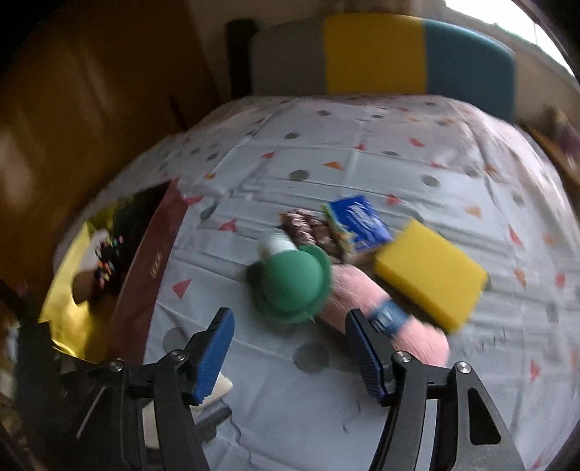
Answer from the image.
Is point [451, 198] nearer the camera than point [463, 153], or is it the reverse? Comparing point [451, 198] and point [463, 153], the smaller distance from the camera belongs to point [451, 198].
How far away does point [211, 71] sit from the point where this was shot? The distance from the camera to point [211, 71] comes out to 1056 millimetres.
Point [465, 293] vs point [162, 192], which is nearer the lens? Comparing how far point [465, 293] and point [162, 192] are from the camera, the nearer is point [465, 293].
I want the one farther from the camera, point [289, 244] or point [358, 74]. Between point [289, 244] and point [358, 74], the greater distance from the camera belongs to point [358, 74].
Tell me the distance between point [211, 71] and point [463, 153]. The straight-line distance between point [211, 71] and point [463, 153] is 1534 millimetres.
